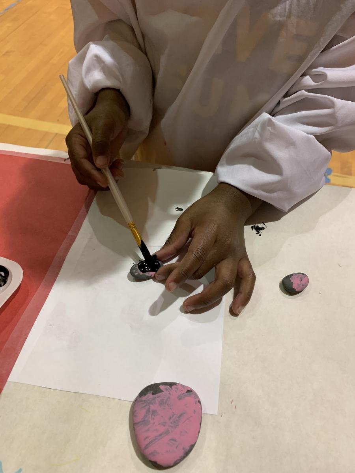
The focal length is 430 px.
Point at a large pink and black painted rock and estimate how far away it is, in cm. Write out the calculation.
Location: (167, 422)
Edge pixels: (163, 466), (170, 382)
Size in pixels = √((170 - 163)² + (466 - 382)²) = 84 px
Real size ≈ 7.5 cm
Depth = focal length × real size / size in pixels = 430 × 7.5 / 84 = 38.4 cm
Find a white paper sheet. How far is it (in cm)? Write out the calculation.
Location: (123, 309)
Edge pixels: (102, 394), (161, 169)
Size in pixels = √((161 - 102)² + (394 - 169)²) = 233 px
Real size ≈ 24.1 cm
Depth = focal length × real size / size in pixels = 430 × 24.1 / 233 = 44.5 cm
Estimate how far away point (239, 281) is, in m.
0.48
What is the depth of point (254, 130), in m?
0.49
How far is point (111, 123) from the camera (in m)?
0.52
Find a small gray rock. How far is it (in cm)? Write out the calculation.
Location: (141, 274)
Edge pixels: (130, 272), (162, 265)
Size in pixels = √((162 - 130)² + (272 - 265)²) = 33 px
Real size ≈ 3.6 cm
Depth = focal length × real size / size in pixels = 430 × 3.6 / 33 = 46.9 cm
